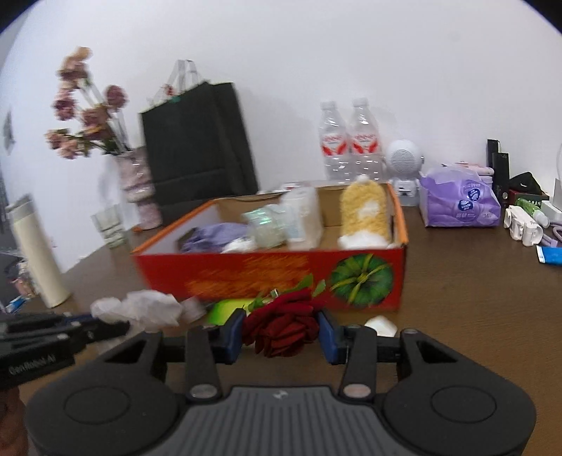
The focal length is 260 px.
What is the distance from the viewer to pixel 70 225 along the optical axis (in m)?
1.08

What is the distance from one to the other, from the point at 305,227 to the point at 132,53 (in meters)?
0.80

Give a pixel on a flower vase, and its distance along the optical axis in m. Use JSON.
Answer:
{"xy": [137, 182], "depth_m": 0.617}

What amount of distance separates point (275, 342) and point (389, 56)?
580 mm

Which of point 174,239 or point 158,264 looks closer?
point 158,264

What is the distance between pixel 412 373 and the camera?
60mm

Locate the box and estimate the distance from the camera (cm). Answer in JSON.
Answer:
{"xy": [246, 277], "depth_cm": 26.1}

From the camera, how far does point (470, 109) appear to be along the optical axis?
38.8cm

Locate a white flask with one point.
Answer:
(39,253)

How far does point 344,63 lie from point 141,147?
55.0 cm

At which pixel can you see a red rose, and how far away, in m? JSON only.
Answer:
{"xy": [281, 316], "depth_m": 0.127}

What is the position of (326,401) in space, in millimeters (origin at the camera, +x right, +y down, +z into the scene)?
(10, 34, 53)

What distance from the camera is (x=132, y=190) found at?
0.62 meters

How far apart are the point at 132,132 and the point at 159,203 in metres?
0.31

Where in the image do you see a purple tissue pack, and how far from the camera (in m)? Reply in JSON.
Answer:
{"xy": [460, 202], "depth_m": 0.326}

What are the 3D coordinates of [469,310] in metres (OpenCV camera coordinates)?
(0.183, 0.056, 0.202)

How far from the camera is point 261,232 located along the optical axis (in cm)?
38.5

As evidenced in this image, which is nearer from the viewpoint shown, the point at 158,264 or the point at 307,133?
the point at 158,264

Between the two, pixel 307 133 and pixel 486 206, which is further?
pixel 307 133

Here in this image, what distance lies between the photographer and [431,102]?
418 millimetres

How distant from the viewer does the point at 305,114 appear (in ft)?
1.72

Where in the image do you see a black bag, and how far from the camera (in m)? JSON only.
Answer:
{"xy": [197, 140], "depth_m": 0.510}

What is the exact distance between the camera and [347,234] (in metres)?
0.28
